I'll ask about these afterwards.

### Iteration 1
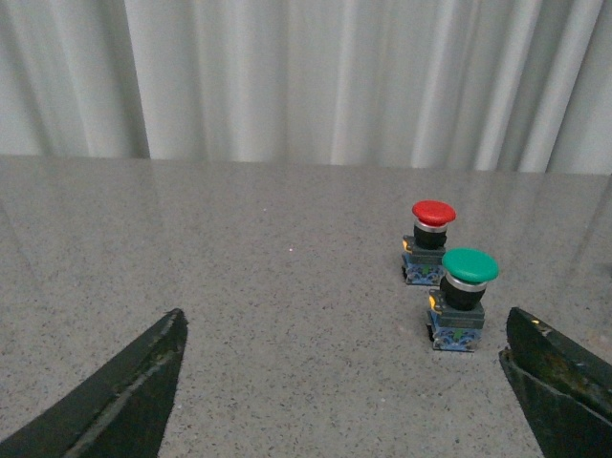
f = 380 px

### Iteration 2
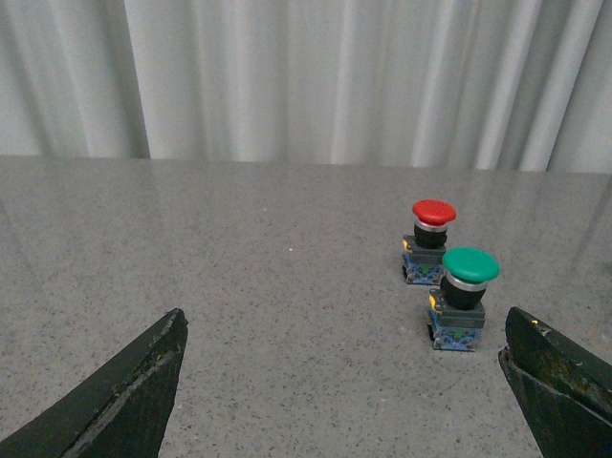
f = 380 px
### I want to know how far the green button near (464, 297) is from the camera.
Roughly 27 cm

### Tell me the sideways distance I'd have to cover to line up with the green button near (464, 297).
10 cm right

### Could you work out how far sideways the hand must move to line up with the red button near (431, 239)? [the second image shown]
10 cm right

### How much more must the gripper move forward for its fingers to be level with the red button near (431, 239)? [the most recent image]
Roughly 22 cm

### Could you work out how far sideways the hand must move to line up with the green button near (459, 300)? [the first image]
10 cm right

